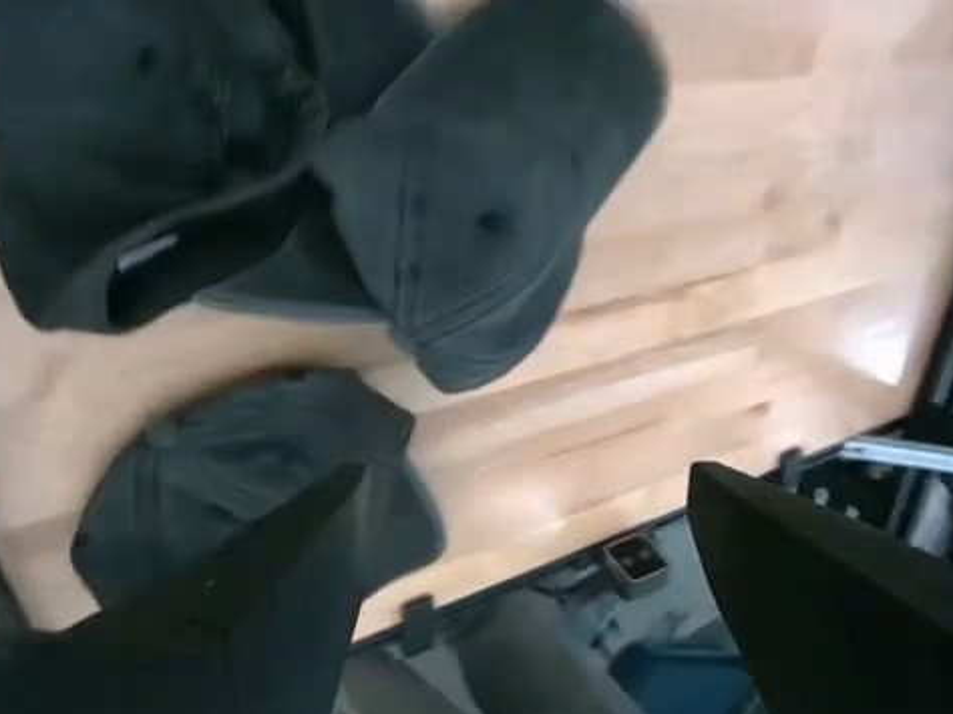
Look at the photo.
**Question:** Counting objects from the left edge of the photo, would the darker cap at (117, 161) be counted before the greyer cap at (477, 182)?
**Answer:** yes

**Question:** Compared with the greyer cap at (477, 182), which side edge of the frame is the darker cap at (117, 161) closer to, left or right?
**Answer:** left

